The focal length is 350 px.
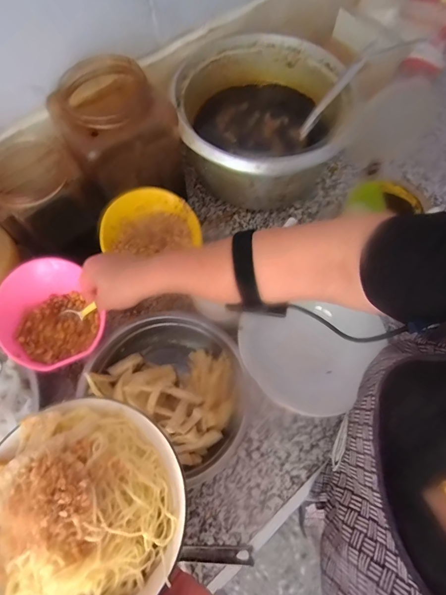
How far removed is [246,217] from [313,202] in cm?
14.6

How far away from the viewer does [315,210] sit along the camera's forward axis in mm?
636

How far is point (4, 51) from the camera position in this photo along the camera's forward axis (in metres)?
0.448

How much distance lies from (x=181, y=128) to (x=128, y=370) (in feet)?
1.125

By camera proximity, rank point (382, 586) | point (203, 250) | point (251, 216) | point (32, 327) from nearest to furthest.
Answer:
point (382, 586) → point (203, 250) → point (32, 327) → point (251, 216)

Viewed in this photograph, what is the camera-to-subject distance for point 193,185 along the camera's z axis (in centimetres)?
62.0

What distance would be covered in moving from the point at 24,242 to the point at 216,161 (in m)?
0.294

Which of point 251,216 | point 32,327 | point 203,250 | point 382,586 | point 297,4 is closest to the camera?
point 382,586

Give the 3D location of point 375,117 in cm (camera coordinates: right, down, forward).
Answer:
(28.8, -33.9, 65.7)

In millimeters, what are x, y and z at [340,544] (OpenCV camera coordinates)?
(93, 196, 276)

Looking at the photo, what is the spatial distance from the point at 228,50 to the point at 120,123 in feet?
0.926

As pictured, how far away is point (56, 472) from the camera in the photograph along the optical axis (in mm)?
266

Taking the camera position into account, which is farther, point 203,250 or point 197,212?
point 197,212

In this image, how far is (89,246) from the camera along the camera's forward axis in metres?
0.540

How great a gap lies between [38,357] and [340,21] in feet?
2.706

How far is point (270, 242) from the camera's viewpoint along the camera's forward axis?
31.5cm

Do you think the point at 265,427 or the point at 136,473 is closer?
the point at 136,473

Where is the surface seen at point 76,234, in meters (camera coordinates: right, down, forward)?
(-0.219, -0.094, 0.520)

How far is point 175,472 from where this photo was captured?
303mm

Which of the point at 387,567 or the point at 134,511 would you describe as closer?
the point at 387,567

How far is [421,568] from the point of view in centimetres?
21.2

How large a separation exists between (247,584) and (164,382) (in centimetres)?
92.3

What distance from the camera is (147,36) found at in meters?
0.508
